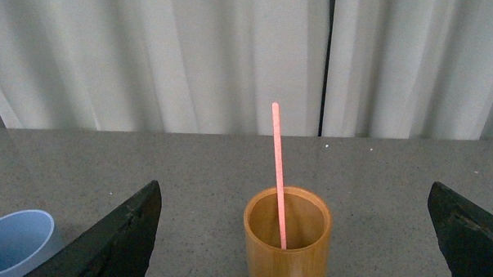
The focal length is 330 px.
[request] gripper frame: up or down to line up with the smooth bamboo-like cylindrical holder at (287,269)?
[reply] down
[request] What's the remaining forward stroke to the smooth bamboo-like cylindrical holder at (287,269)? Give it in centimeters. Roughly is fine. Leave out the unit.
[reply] 10
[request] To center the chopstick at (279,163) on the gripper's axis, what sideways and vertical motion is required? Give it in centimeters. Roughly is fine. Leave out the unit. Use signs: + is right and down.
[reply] [1, 13]
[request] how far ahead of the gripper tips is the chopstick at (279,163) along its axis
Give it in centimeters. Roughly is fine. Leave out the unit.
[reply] 17
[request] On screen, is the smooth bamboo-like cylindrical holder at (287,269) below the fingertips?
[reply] yes
